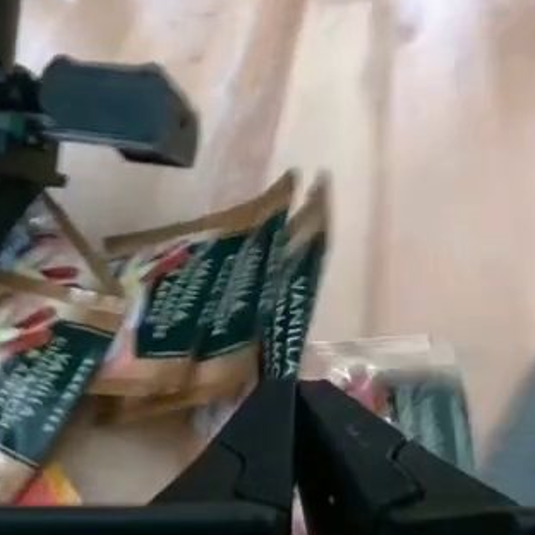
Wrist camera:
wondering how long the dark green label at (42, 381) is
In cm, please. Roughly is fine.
Maybe 4 cm.
